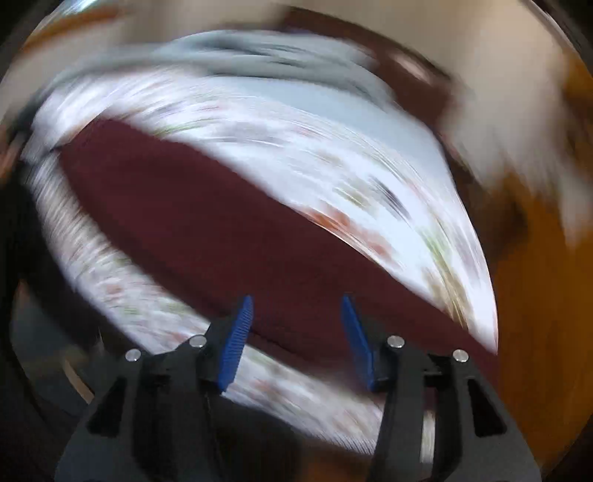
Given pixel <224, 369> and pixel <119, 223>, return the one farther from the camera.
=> pixel <119, 223>
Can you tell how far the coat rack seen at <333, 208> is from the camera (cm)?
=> Coat rack not found
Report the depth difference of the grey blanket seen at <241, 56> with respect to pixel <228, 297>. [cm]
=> 56.9
